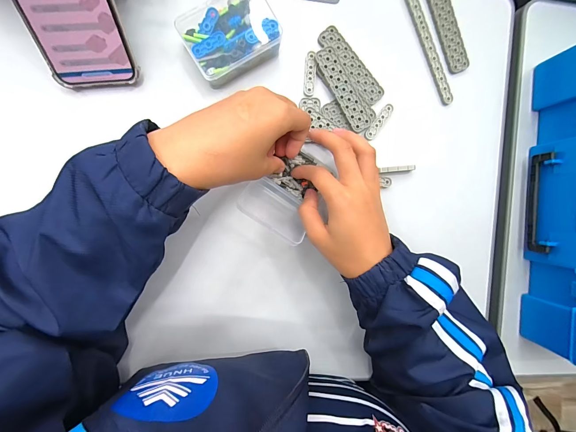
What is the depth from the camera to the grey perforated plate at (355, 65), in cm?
31.8
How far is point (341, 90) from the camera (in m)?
0.314
